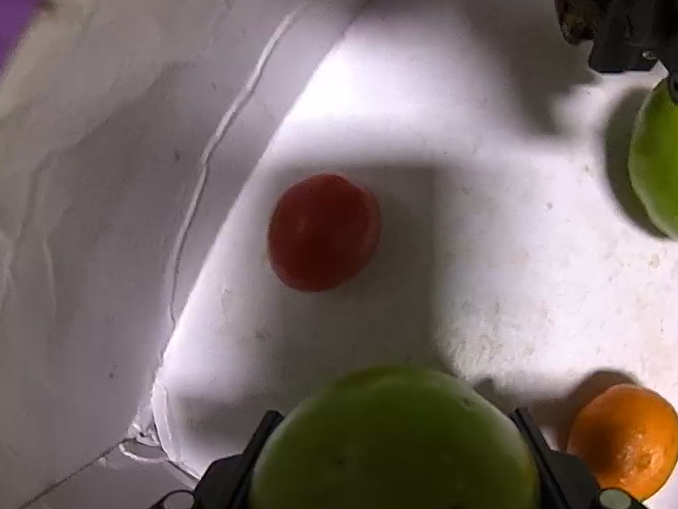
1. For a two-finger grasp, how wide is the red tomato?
Maybe 0.032 m.
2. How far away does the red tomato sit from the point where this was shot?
About 0.112 m from the camera.
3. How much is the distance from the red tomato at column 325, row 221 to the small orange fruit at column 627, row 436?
Approximately 0.111 m.
